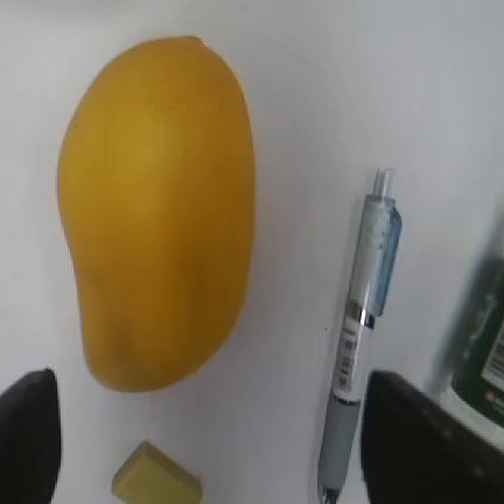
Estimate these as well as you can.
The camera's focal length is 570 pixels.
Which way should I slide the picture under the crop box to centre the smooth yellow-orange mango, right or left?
Right.

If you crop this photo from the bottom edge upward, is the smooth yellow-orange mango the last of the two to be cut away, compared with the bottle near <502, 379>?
Yes.

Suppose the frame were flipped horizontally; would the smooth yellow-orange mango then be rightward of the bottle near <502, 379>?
Yes.

